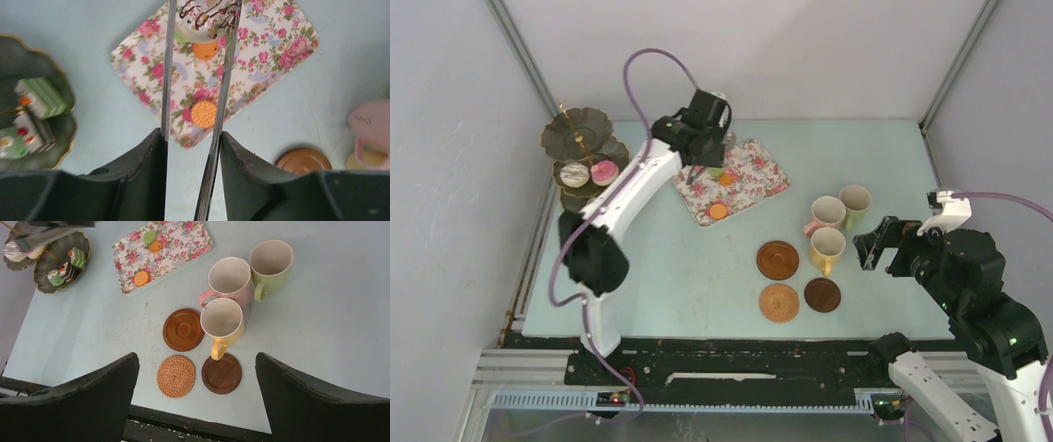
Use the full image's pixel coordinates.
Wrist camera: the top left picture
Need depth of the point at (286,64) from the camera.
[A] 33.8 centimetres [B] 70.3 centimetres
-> A
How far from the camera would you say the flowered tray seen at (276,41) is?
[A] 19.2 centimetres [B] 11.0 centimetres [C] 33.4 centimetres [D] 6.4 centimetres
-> C
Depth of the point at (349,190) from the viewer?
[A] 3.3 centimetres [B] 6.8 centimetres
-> A
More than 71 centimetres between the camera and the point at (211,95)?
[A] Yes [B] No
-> B
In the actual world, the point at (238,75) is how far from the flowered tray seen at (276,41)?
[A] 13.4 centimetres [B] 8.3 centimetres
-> B
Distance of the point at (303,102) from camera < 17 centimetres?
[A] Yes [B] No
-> B
